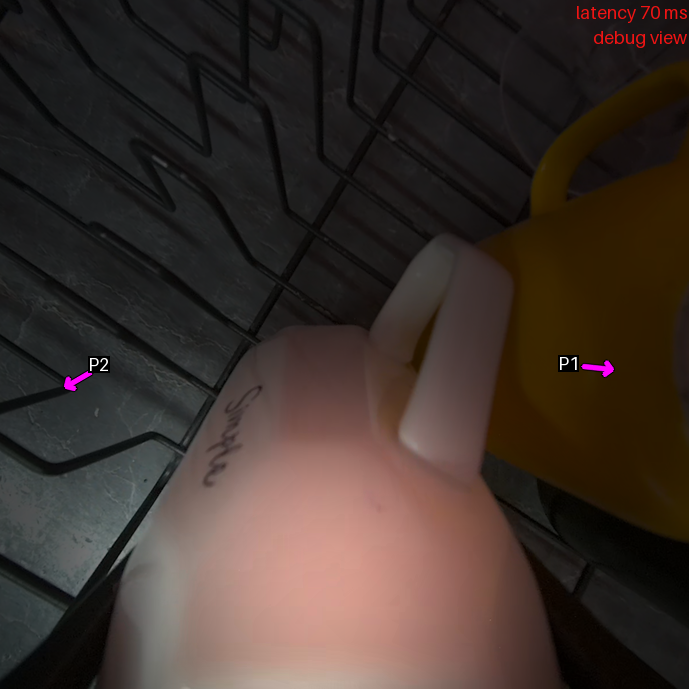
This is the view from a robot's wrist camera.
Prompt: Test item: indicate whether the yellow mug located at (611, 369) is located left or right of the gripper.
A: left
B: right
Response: B: right

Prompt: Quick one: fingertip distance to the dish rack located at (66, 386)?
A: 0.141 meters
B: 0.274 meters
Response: A: 0.141 meters

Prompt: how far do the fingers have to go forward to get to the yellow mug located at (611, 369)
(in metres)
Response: 0.005 meters

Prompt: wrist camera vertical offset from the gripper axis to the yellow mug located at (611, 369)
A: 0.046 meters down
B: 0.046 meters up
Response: B: 0.046 meters up

